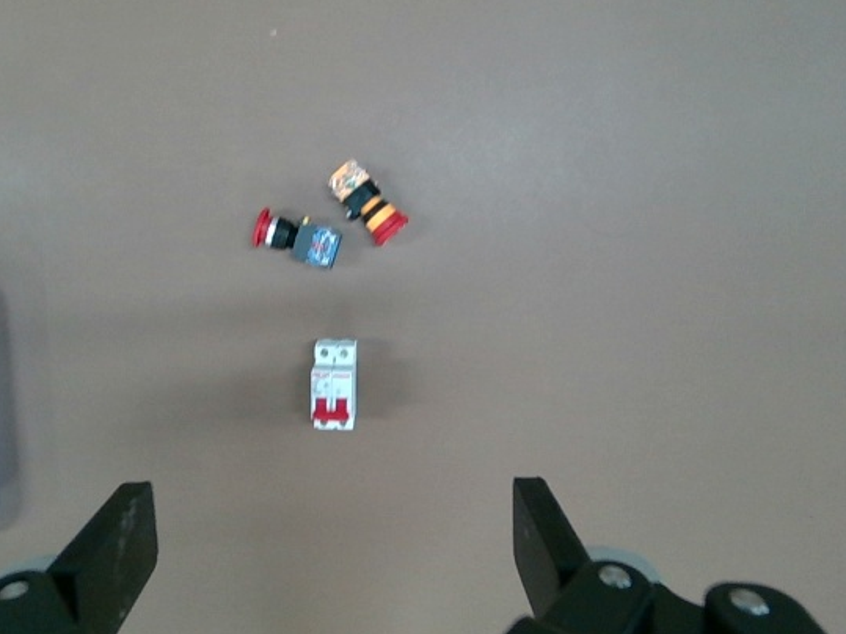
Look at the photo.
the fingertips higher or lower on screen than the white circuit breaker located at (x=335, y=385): Lower.
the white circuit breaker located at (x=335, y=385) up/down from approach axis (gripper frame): Down 3.2 inches.
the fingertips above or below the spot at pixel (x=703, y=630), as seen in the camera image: Above.
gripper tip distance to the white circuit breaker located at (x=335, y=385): 14.2 inches.
